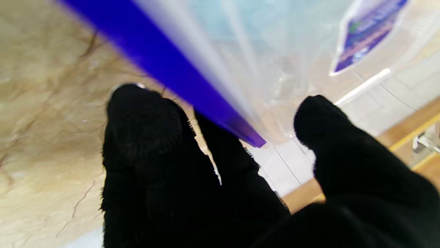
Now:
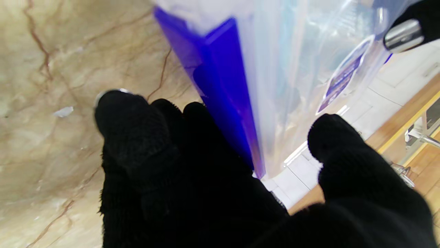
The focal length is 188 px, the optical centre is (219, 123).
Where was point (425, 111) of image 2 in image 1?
[439, 118]
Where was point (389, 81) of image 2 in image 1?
[406, 82]
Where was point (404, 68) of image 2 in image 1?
[424, 71]
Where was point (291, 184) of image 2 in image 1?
[282, 176]
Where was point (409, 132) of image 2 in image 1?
[418, 139]
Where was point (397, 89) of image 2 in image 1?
[414, 92]
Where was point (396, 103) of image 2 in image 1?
[410, 107]
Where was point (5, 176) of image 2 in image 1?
out of view
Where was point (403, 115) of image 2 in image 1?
[415, 120]
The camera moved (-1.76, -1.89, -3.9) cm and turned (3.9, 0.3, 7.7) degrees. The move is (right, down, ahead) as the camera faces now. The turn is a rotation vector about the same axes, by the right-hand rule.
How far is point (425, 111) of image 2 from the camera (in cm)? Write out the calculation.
Same point in image 1: (439, 118)
Lens distortion: too large to triangulate
Depth: about 48.2 cm
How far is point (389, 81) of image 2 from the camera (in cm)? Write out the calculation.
Same point in image 1: (406, 82)
Lens distortion: small
Corrected for the turn = (406, 82) rotated by (-3.9, -0.3, -7.7) degrees = (395, 71)
Disparity in y = 71 - 81 = -10 px
Pixels from centre = 71 - 123 = -52 px
Depth = (focal length * move down - pixels from centre * move ahead) / disparity = (188 * (-1.89) - (-52) * (-3.9)) / (-10) = (-355.32 - 202.8) / (-10) = -558.12 / (-10) = 55.8 cm
